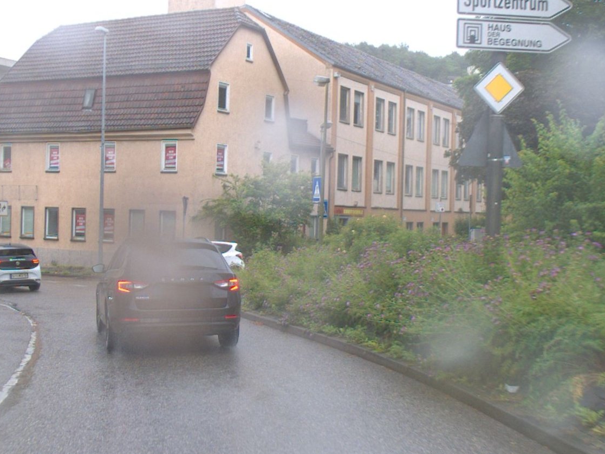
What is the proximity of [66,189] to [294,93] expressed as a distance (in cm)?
1485

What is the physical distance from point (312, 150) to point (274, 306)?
3157 centimetres

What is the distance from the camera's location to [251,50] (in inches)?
1660

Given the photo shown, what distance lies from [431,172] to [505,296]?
5563 cm

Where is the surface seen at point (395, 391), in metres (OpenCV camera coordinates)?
(0.87, 1.46, 8.13)

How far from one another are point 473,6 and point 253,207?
2899 cm

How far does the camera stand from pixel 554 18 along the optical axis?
1030 centimetres

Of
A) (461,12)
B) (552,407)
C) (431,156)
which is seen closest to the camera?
(552,407)

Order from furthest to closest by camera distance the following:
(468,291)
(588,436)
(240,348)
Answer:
(240,348) > (468,291) > (588,436)

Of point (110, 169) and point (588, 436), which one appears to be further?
point (110, 169)

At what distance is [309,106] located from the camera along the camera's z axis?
5020 cm

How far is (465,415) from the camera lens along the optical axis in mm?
7199

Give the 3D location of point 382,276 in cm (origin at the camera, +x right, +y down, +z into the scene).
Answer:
(100, 59, 1086)

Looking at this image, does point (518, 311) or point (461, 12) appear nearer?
point (518, 311)

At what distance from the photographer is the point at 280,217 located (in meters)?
39.3

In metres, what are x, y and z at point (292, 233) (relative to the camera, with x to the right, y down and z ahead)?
(-0.49, 0.30, 40.34)

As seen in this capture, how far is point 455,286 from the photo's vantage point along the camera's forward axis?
30.4 feet

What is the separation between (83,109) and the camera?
42.4 meters

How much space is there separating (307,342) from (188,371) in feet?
7.27

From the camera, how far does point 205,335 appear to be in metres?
10.9

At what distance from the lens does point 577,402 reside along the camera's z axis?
6.63 metres

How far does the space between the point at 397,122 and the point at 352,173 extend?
7.30 metres

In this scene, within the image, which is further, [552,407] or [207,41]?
[207,41]
